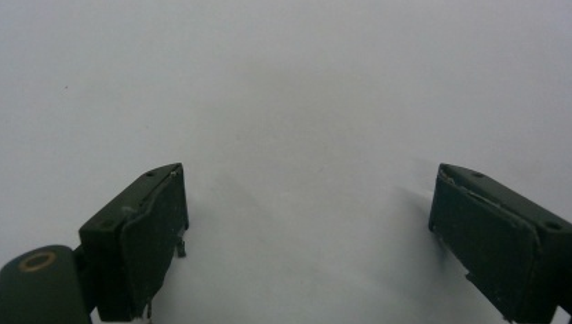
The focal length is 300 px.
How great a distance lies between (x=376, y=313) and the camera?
0.342 feet

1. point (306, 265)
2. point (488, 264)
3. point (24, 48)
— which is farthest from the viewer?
point (24, 48)

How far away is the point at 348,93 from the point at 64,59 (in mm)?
140

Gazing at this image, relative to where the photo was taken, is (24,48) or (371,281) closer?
(371,281)

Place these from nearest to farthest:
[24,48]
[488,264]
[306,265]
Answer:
[488,264]
[306,265]
[24,48]

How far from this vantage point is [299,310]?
0.103 meters

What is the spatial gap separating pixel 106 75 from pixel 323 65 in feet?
0.346

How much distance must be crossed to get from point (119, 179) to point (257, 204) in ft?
0.185

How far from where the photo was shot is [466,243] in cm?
8.0

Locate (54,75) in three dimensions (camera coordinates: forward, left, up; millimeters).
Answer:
(141, 110, 41)

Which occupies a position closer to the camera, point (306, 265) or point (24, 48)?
point (306, 265)

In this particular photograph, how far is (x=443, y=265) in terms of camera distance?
112 mm

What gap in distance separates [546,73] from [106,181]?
220mm

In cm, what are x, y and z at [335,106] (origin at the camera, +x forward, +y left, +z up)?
(14.1, -2.3, 2.6)

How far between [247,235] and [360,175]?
53 mm

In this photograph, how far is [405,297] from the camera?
10.7cm

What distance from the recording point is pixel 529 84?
155mm

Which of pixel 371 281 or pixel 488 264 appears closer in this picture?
pixel 488 264

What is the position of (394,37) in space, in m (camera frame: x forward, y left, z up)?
(0.164, -0.060, 0.068)

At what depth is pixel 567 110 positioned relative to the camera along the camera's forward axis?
149 mm

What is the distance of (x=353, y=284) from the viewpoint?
10.8 centimetres

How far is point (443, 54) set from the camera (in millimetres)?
161

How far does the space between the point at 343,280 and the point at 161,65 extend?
128 millimetres
